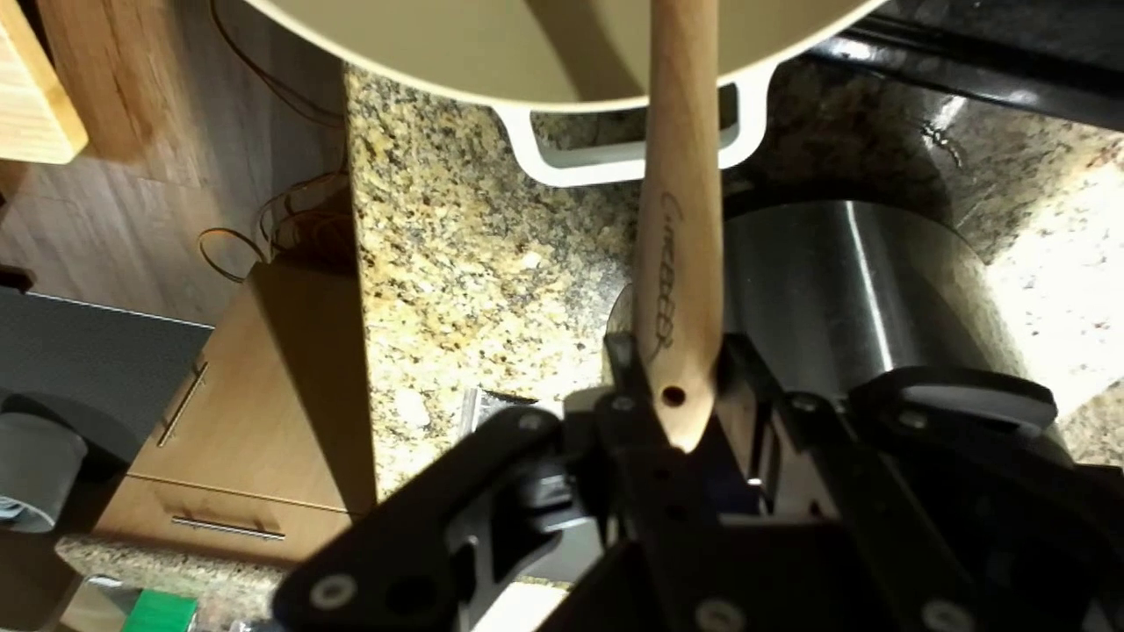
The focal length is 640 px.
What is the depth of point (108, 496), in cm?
278.5
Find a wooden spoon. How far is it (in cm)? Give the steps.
Position in the image: (681, 192)
Edges: (637, 226), (722, 226)
Apparent span = 722 − 637 = 85 px
True span ≈ 2.2 cm
Depth = focal length × true span ÷ apparent span = 640 × 2.2 ÷ 85 = 16.6 cm
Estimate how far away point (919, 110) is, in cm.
36.4
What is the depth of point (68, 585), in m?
2.560
